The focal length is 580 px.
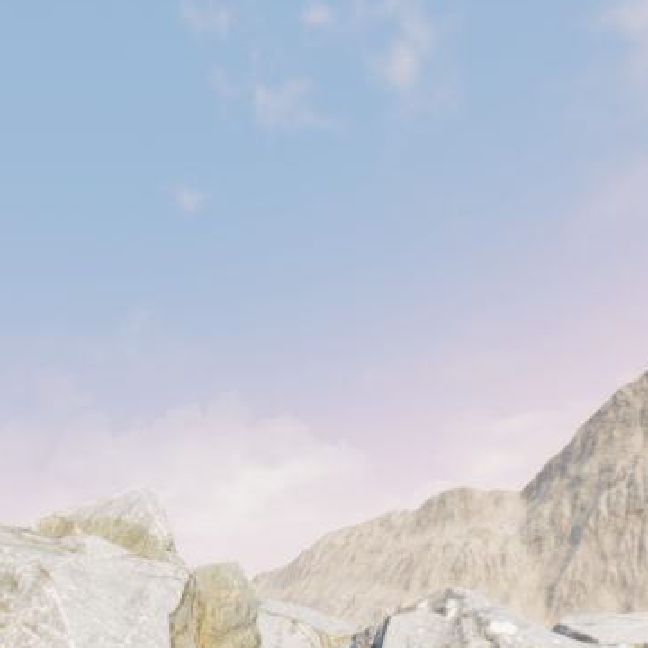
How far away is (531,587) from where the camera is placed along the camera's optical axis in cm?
7700

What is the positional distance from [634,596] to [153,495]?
6240 cm

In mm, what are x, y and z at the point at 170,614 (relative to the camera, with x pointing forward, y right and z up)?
(13485, -3933, -7408)

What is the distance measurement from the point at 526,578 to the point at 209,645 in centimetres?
7675

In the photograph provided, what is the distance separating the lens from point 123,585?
44.3ft

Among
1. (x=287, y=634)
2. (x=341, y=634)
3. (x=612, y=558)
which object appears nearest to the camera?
(x=287, y=634)

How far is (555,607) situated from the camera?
69316 mm

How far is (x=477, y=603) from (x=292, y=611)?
5.16 metres

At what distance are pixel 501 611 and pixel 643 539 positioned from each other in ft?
212

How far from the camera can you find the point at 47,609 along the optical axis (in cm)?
1158

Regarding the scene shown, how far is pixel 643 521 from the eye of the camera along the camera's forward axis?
72.0 m

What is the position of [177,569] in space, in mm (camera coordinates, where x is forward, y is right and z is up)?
(15245, -4209, -7021)

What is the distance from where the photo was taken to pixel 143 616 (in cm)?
1288

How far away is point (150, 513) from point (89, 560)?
11.2 ft

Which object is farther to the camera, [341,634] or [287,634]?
[341,634]

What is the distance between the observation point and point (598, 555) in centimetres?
7252

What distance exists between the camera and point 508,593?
78.3 m

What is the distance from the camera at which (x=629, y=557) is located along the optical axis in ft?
224

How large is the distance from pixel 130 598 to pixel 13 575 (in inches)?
114

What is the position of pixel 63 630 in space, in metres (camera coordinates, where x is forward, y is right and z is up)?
(11.11, -5.61, -6.64)

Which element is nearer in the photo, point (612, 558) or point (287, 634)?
point (287, 634)

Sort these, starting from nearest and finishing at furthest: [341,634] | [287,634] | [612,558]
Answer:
[287,634] → [341,634] → [612,558]
